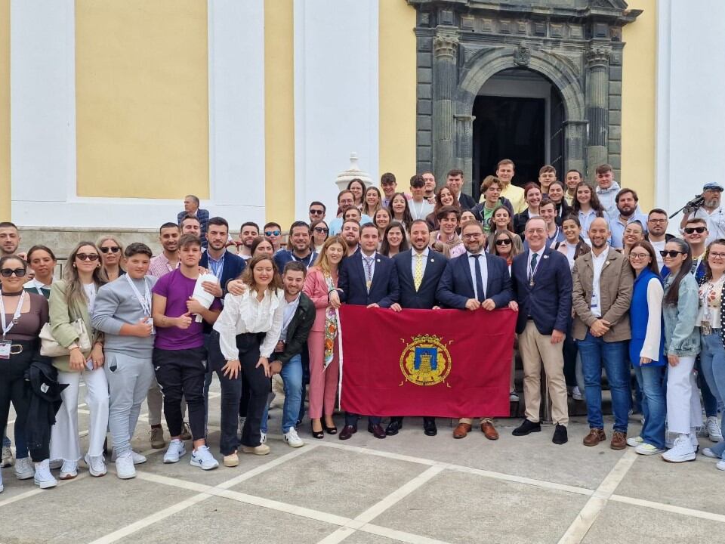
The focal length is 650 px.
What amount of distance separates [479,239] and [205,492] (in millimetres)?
3186

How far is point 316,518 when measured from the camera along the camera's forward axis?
13.8 ft

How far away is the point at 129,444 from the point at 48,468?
1.88ft

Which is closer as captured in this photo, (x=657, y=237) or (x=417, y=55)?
(x=657, y=237)

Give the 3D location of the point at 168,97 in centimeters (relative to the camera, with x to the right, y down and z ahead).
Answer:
(-396, -358, 1351)

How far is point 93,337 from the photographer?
17.0ft

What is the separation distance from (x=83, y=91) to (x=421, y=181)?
27.5ft

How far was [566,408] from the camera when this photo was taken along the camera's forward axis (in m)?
5.85

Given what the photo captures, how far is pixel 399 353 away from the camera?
632 centimetres

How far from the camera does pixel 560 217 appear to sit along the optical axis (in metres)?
8.08

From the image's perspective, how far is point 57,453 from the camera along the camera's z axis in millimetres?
5126

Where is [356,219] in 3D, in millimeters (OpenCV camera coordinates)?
(-66, -580, 7171)

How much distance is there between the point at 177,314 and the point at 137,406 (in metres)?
0.84

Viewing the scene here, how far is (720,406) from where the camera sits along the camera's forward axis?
5.72 meters

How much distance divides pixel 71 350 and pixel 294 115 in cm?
946

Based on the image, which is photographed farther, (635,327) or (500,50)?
(500,50)

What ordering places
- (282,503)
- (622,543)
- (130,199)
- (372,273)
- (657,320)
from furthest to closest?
1. (130,199)
2. (372,273)
3. (657,320)
4. (282,503)
5. (622,543)

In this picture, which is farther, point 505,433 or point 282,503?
point 505,433

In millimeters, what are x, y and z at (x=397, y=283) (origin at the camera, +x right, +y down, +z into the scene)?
(346, 114, 6299)

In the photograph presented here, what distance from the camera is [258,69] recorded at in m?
13.5

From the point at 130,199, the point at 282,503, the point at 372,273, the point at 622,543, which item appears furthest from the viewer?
the point at 130,199

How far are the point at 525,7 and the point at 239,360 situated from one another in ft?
37.3

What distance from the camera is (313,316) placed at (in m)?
5.83
